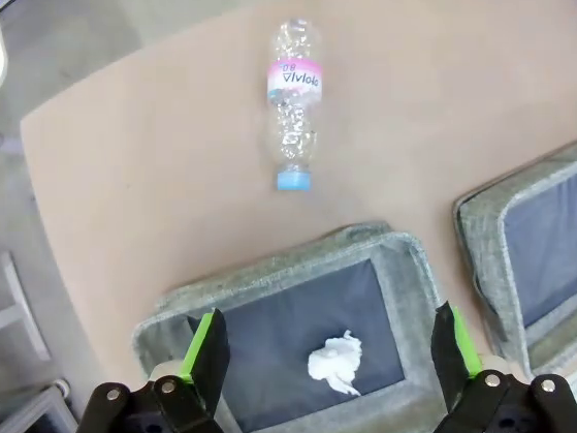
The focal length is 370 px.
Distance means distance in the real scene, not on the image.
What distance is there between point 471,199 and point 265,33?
30.4 cm

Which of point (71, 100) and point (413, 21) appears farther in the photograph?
point (413, 21)

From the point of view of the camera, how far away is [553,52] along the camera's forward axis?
43.7cm

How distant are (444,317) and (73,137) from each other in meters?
0.423

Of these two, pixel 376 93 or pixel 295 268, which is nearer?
pixel 295 268

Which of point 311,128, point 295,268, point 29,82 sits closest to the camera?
point 295,268

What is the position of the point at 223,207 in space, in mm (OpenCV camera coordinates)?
(-70, -10, 400)

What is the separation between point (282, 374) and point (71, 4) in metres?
1.590

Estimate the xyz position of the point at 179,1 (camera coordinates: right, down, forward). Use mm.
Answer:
(-425, -815, 1223)

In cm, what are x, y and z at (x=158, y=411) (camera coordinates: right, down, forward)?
(-3.7, 5.3, 9.0)

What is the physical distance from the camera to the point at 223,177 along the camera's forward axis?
0.400 m

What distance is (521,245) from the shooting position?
427 mm

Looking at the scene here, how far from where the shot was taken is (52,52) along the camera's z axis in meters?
1.186

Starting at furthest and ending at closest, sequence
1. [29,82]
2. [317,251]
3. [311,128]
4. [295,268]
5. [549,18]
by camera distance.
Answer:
[29,82] > [549,18] > [311,128] > [317,251] > [295,268]

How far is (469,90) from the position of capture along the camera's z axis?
42.3cm

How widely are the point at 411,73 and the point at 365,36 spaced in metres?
0.071

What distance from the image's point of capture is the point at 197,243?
398 millimetres

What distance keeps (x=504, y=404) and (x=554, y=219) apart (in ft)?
1.551

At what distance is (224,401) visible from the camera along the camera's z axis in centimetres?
39.7

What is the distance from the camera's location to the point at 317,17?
0.404 meters

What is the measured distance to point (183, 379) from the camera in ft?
0.331

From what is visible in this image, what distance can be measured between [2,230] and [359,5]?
4.942ft

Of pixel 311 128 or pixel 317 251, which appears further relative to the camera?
pixel 311 128
